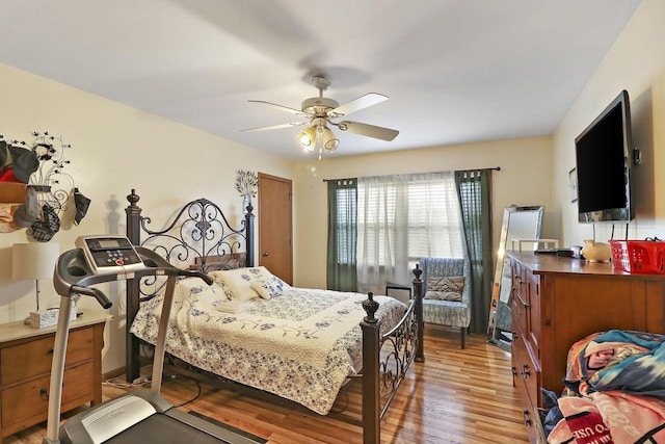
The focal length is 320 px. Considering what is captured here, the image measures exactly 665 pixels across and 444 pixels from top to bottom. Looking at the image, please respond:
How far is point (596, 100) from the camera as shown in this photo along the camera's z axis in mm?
2400

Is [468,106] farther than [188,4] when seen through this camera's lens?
Yes

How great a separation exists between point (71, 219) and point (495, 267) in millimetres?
4749

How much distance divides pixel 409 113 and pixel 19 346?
3.65m

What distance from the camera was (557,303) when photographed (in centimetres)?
143

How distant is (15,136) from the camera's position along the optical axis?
239 cm

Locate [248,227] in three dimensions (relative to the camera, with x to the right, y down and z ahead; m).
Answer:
(-1.12, 0.07, 4.23)

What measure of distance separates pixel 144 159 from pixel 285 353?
247 centimetres

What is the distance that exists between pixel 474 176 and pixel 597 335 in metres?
3.42

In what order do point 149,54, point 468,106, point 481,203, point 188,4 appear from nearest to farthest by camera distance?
1. point 188,4
2. point 149,54
3. point 468,106
4. point 481,203

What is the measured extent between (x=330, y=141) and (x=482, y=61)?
1.22 m

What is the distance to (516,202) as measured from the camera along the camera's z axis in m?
4.26

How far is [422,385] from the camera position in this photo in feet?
9.51

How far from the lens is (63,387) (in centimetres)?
228

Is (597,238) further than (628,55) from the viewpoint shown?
Yes

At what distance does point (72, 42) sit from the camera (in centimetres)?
203

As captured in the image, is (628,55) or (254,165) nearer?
(628,55)

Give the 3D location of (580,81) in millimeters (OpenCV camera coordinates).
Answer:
(2006, -1136, 2568)

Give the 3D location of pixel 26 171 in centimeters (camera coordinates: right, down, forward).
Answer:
(-229, -38, 238)

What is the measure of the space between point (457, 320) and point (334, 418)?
229 centimetres

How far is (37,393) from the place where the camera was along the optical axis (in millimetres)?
2164

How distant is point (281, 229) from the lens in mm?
5230

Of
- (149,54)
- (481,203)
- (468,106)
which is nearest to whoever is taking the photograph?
(149,54)
